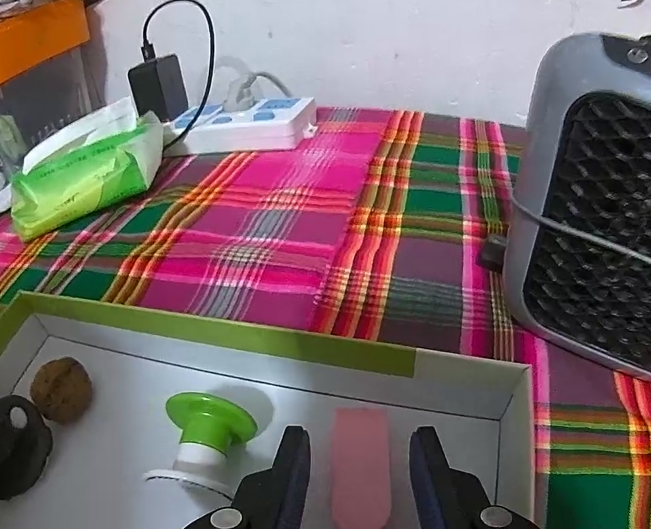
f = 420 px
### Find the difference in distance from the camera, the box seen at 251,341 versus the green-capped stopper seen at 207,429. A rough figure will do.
26 mm

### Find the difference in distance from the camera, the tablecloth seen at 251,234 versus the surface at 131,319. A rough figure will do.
87 mm

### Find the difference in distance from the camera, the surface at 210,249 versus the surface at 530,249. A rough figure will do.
90 mm

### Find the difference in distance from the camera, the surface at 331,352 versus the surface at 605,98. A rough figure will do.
39 mm

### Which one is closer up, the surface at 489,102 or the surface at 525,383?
the surface at 525,383

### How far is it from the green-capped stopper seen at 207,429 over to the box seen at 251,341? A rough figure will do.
36 mm

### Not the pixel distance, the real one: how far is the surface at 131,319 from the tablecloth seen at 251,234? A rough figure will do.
102 mm

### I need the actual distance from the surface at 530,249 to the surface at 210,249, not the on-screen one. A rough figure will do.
167 mm

